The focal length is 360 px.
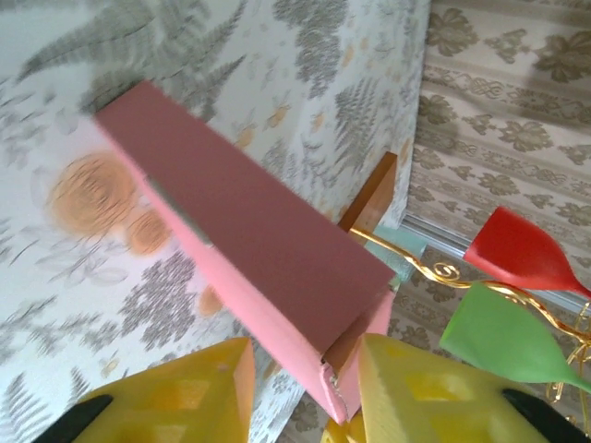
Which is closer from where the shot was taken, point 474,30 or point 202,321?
point 202,321

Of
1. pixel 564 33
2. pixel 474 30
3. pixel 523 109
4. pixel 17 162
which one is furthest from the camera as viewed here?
pixel 523 109

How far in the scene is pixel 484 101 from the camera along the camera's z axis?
0.507 metres

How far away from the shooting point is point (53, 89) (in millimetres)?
126

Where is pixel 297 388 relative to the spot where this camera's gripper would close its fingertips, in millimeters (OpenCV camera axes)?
(-4, 301, 629)

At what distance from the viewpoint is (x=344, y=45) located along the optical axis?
287 millimetres

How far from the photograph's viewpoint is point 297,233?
0.103 metres

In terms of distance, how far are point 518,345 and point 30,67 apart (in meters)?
0.412

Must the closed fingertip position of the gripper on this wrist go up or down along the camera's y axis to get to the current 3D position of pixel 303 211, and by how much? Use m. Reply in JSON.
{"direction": "up", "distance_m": 0.037}

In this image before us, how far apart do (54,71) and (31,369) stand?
0.450 feet

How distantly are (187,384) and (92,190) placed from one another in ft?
0.385

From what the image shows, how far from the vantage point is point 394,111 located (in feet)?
1.543

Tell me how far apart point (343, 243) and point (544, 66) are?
1.514ft

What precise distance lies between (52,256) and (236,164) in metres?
0.097

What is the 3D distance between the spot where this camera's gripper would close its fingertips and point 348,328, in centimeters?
1.4

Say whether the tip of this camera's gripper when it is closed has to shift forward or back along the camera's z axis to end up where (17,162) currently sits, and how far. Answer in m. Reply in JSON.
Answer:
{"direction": "forward", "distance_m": 0.033}

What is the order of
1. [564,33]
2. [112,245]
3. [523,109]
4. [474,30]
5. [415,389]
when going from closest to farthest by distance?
[415,389], [112,245], [564,33], [474,30], [523,109]

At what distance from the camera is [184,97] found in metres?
0.176

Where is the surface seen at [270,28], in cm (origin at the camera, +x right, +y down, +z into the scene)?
(-1.6, -11.2, 20.5)

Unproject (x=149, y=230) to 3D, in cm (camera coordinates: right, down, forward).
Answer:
(-8.1, 0.4, 19.4)

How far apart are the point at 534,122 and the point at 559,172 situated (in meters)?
0.107

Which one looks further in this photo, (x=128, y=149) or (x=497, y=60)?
(x=497, y=60)

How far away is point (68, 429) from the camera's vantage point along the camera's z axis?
0.055 m

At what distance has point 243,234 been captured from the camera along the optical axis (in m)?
0.107

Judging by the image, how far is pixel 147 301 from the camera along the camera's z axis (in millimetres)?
218

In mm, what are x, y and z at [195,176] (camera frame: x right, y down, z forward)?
(-35, -15, 121)

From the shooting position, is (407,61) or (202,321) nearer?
(202,321)
